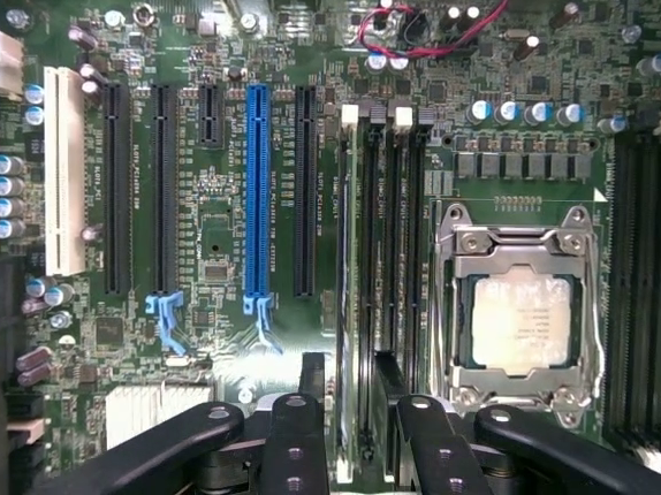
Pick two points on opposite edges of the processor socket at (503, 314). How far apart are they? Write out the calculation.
Real size ≈ 7.7 cm
Endpoints: (429, 312), (598, 317)
Apparent size = √((598 − 429)² + (317 − 312)²) = 169 px
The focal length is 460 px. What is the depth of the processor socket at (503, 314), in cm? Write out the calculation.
Depth = focal length × real size ÷ apparent size = 460 × 7.7 ÷ 169 = 21.0 cm
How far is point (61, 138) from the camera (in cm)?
18.5
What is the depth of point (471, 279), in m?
0.201
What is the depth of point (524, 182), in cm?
20.5
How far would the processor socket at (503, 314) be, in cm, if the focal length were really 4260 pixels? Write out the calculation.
Depth = focal length × real size ÷ apparent size = 4260 × 7.7 ÷ 169 = 194.1 cm
